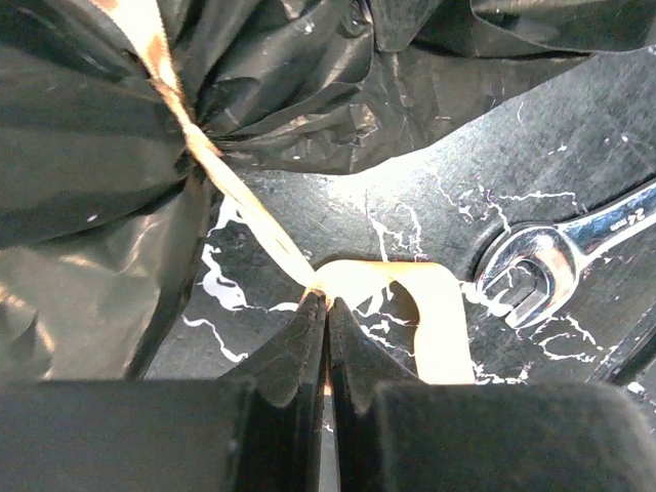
**What depth would a depth sensor at the camera report for the point at (496, 257)?**
19.5 centimetres

**How far is the point at (639, 283) from where the picture was taken?**
21.8 centimetres

**Which is more close to camera, the point at (601, 235) or the point at (203, 111)?**
the point at (203, 111)

**I need to know which is nearer the camera, the point at (489, 270) or the point at (124, 98).**
the point at (124, 98)

